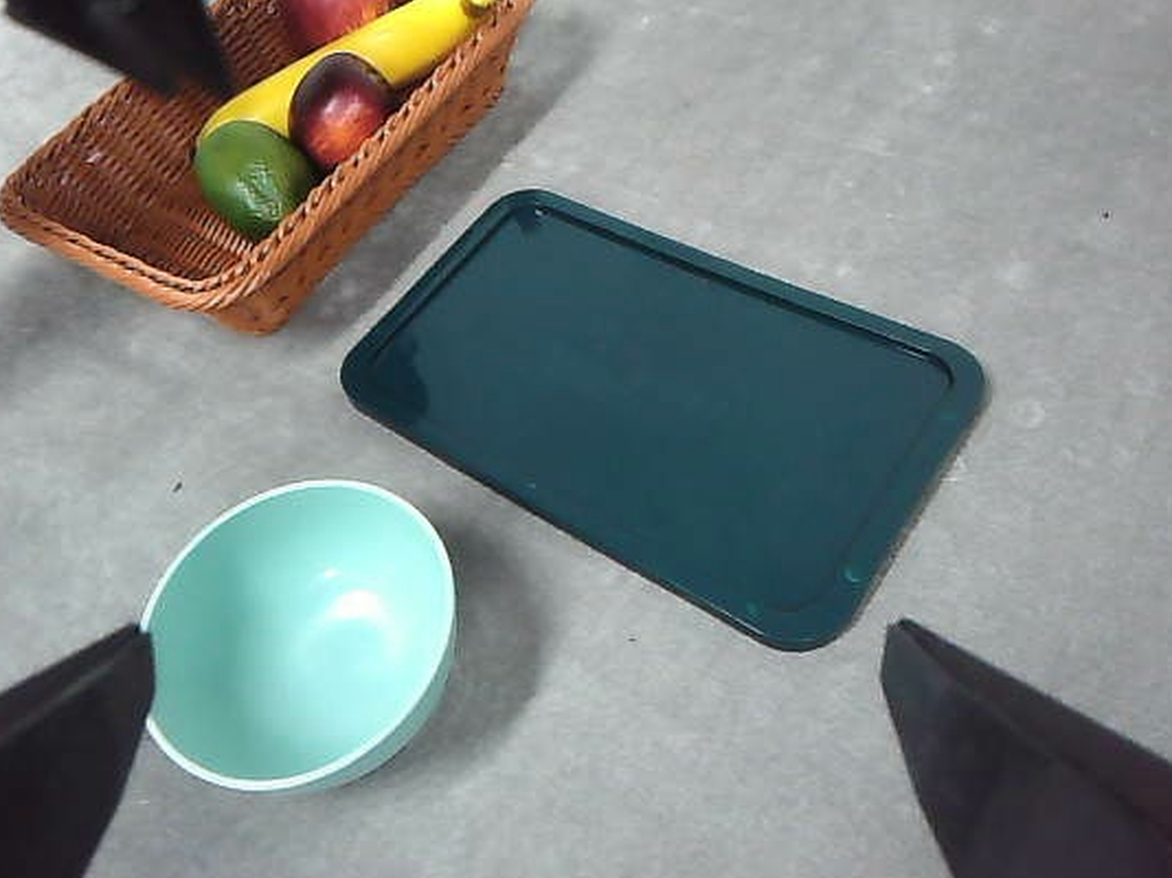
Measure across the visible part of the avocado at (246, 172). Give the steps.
Actual size ≈ 5.5 cm
Edge pixels: (212, 207), (285, 135)
Apparent size = √((285 - 212)² + (207 - 135)²) = 103 px
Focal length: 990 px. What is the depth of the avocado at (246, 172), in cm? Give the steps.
Depth = focal length · actual size / apparent size = 990 · 5.5 / 103 = 52.9 cm
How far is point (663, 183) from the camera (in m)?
0.54
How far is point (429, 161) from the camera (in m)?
0.57
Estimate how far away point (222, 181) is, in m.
0.52
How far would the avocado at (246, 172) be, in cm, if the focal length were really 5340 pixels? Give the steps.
Depth = focal length · actual size / apparent size = 5340 · 5.5 / 103 = 285.1 cm
